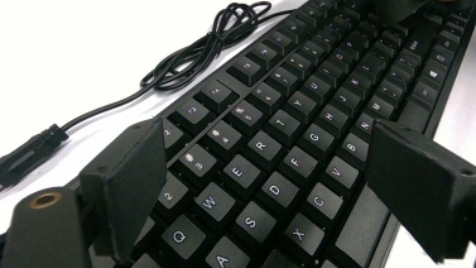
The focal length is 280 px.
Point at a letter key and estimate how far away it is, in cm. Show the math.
Location: (272, 154)
Edge pixels: (251, 141), (275, 159)
Size in pixels = √((275 − 251)² + (159 − 141)²) = 30 px
Real size ≈ 1.5 cm
Depth = focal length × real size ÷ size in pixels = 280 × 1.5 ÷ 30 = 14.0 cm
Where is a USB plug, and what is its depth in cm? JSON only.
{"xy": [13, 168], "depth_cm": 12.9}
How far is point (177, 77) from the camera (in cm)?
17.5
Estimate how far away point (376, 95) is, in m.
0.173
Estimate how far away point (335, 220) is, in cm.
12.5
